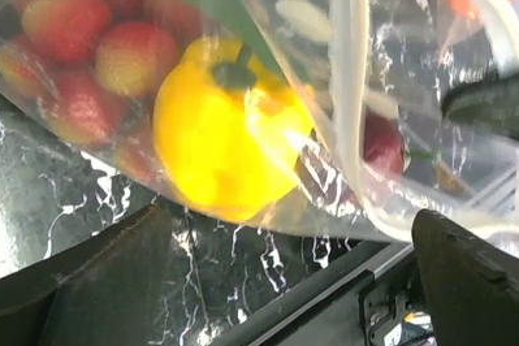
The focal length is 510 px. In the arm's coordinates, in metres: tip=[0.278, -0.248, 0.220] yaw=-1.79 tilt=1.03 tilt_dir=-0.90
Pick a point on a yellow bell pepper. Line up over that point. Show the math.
Yellow bell pepper: pixel (228, 143)
Where the gripper would land: (35, 147)
Error right in the image ≈ 0.037 m
Error up in the image ≈ 0.011 m
Image right, in the arm's axes = (cos(yaw), sin(yaw)) = (cos(-1.79), sin(-1.79)) = (-0.217, -0.976)
Image up, in the arm's axes = (-sin(yaw), cos(yaw)) = (0.976, -0.217)
Move = error right · image right + error up · image up = 0.037 · (-0.217, -0.976) + 0.011 · (0.976, -0.217) = (0.003, -0.038) m
Goal = tip + move = (0.278, -0.248) + (0.003, -0.038) = (0.281, -0.286) m
Length of the move = √(0.003² + (-0.038)²) = 0.038 m
Lined up to begin with (within 0.02 m)? 0.038 ≥ 0.02, so no
